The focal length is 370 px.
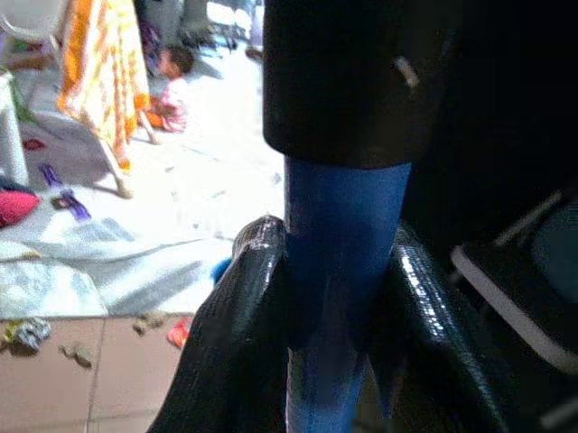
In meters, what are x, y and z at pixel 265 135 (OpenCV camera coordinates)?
(-0.004, -0.013, 0.062)

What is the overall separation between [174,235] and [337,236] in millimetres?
1324

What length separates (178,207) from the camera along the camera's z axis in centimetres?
146.2

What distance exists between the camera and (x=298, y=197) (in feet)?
0.207

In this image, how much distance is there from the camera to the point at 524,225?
40.15 inches

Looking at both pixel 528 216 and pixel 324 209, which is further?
pixel 528 216

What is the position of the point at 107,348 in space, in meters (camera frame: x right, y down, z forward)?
(-0.457, 0.340, 0.923)

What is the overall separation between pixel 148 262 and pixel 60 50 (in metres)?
0.757

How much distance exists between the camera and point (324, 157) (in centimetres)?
5.6

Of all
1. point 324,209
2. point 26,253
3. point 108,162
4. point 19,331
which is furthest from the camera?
point 108,162

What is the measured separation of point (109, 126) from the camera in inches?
54.04

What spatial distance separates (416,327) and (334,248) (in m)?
0.019

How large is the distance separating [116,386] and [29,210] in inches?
27.71

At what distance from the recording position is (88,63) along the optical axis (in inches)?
47.77

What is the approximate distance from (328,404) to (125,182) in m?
1.477

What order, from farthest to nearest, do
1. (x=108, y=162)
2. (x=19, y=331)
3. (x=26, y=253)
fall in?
(x=108, y=162), (x=26, y=253), (x=19, y=331)

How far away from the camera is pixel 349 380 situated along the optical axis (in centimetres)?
9.0

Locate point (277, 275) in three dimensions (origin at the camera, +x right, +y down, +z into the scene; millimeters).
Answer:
(-2, 12, 72)

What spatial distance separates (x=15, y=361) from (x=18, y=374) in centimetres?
3.6

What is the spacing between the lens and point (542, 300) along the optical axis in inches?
33.07

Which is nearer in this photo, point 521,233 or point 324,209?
point 324,209

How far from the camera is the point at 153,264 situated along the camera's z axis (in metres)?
1.181
